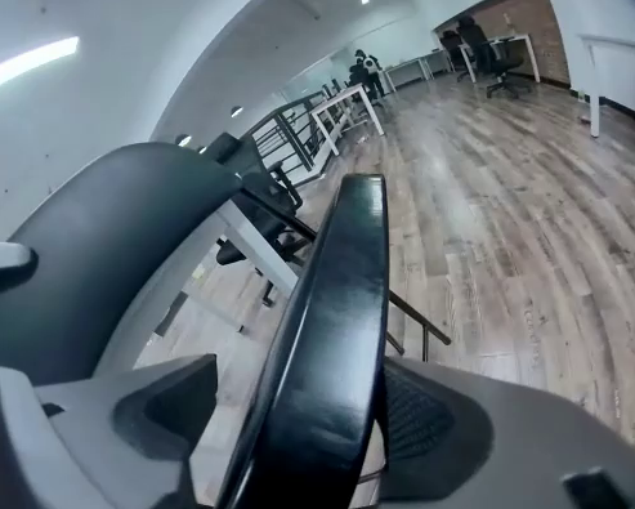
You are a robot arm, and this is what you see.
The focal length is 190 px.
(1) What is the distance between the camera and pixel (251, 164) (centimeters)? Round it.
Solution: approximately 130cm
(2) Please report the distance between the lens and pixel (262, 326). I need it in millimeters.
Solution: approximately 1154mm
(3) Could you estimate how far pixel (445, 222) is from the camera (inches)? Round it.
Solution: approximately 40in
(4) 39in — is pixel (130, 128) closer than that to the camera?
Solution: nope
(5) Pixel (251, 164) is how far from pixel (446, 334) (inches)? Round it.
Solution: approximately 59in
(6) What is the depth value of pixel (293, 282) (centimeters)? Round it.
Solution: approximately 56cm
